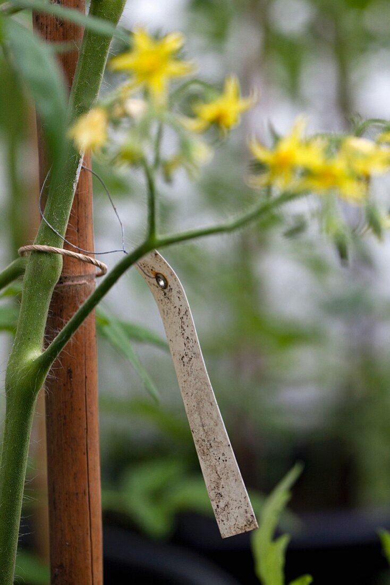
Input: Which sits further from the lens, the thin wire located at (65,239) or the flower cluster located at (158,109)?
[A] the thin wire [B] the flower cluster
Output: [A]
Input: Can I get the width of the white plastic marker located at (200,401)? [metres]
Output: 0.011 m
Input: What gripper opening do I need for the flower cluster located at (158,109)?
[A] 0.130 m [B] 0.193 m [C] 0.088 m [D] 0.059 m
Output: [D]
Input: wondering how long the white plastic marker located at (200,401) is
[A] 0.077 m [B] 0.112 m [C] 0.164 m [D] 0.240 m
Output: [B]
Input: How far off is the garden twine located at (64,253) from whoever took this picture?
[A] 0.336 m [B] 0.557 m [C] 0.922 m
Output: [A]
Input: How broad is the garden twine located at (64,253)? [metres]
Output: 0.002 m
